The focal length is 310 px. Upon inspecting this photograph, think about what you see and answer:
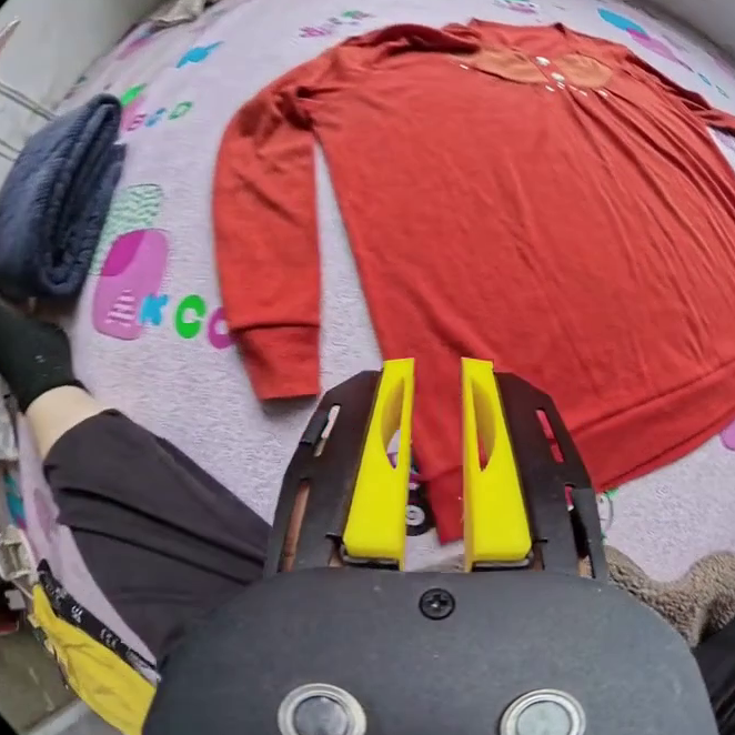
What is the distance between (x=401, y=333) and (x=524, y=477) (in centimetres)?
15.0

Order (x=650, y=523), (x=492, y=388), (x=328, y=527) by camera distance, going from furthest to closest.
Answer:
(x=650, y=523), (x=492, y=388), (x=328, y=527)

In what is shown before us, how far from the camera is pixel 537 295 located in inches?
7.77

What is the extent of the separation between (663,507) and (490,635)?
24.9 centimetres

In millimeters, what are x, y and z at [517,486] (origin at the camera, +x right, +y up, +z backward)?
(36, -30, -68)

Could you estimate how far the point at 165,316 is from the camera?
25.0 cm

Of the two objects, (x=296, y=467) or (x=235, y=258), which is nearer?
(x=296, y=467)

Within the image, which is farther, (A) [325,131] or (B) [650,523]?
(A) [325,131]

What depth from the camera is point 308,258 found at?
8.98 inches

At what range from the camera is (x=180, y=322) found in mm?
246

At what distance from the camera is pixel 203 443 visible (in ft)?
0.74

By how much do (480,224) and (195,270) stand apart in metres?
0.24

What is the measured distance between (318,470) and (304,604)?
3.7 cm

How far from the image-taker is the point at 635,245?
18.9 centimetres

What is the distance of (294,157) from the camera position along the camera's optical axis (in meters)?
0.25

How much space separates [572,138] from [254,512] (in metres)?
0.43

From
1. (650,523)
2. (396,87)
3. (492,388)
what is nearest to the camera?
(492,388)

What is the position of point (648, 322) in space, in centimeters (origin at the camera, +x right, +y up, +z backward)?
(22.0, 3.7, -18.0)

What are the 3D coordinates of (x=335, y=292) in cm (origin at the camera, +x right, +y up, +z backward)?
(-2.4, 5.4, -22.3)

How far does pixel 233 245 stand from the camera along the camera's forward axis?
0.768ft

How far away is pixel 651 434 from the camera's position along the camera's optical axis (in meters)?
0.17

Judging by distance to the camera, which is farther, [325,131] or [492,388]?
[325,131]

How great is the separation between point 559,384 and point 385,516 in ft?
0.57
